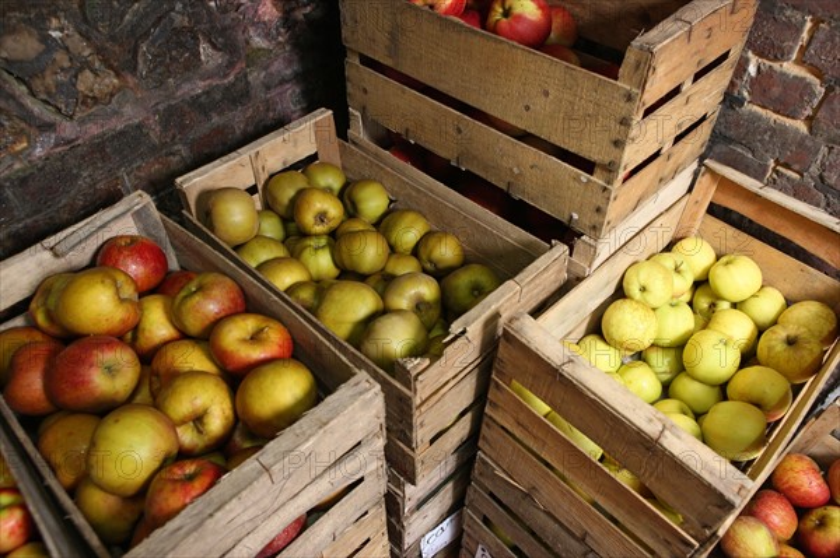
What depth does the camera see the green apple at (762,390) at?
93.1 cm.
Please tell me the depth of the yellow-green apple at (93,375) as seen from the camera.
81.2 cm.
The green apple at (762,390) to the yellow-green apple at (93,375), how far?
67.0 cm.
